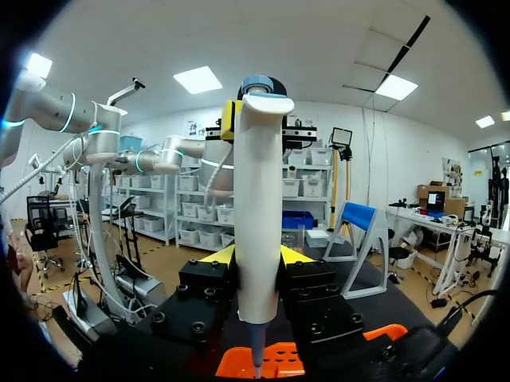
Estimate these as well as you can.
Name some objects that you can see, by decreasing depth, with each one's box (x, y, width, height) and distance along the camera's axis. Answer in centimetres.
white storage bin: [133, 195, 18, 14]; 273.3 cm
white storage bin: [131, 176, 20, 12]; 265.1 cm
white storage bin: [143, 216, 20, 16]; 264.0 cm
white storage bin: [182, 202, 16, 16]; 248.2 cm
white storage bin: [178, 175, 20, 16]; 246.2 cm
white storage bin: [179, 229, 20, 15]; 239.0 cm
white storage bin: [198, 231, 23, 17]; 235.7 cm
white storage bin: [198, 205, 20, 17]; 233.7 cm
white storage bin: [220, 233, 14, 15]; 232.1 cm
white storage bin: [288, 149, 20, 19]; 221.3 cm
white storage bin: [217, 207, 17, 18]; 221.3 cm
white storage bin: [309, 148, 23, 18]; 212.3 cm
white storage bin: [303, 179, 21, 18]; 212.1 cm
white storage bin: [282, 178, 18, 19]; 211.1 cm
blue plastic bin: [282, 211, 32, 18]; 210.1 cm

